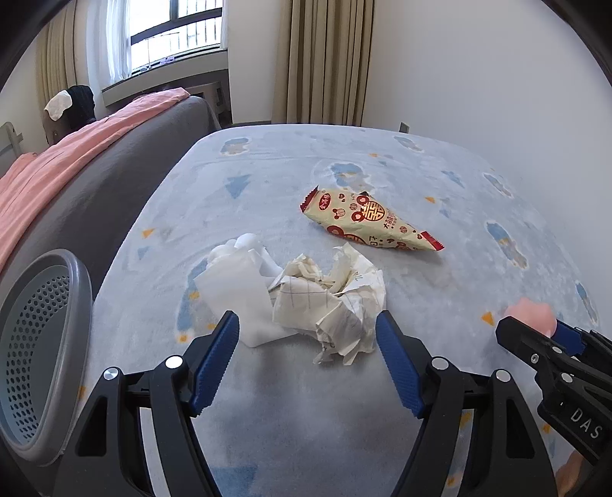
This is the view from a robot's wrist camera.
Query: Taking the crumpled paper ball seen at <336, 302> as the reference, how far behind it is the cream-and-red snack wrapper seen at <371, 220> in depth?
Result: Estimated 87 millimetres.
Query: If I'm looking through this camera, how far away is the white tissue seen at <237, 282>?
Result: Depth: 137 millimetres.
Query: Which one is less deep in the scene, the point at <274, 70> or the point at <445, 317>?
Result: Closer: the point at <445, 317>
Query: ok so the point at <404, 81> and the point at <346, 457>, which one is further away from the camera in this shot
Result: The point at <404, 81> is more distant.
